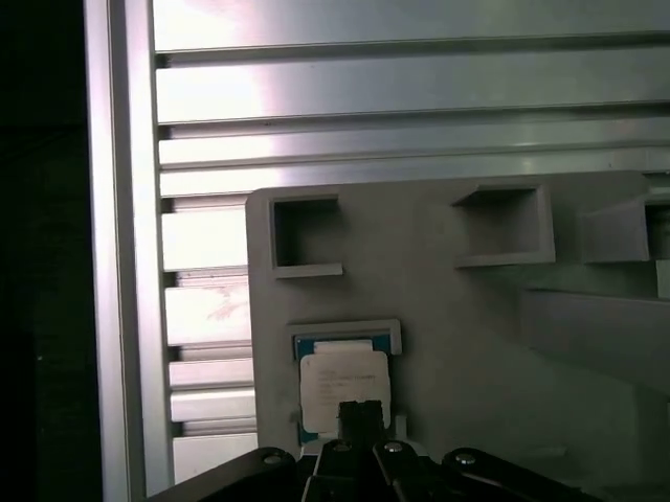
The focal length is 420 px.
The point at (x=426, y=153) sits 227mm from the camera.
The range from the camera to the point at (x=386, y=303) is 217mm.
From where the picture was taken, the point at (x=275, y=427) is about 212mm away.
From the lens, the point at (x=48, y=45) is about 1042mm away.
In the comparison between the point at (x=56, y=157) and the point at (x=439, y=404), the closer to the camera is the point at (x=439, y=404).
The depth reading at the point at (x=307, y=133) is 226mm.
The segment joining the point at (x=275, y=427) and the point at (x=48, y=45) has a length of 1249mm.
